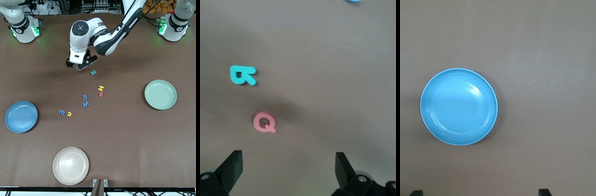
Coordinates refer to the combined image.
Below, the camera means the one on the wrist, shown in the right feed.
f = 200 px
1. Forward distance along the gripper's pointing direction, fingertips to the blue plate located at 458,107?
35.9 cm
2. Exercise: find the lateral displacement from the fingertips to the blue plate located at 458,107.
8.1 cm left
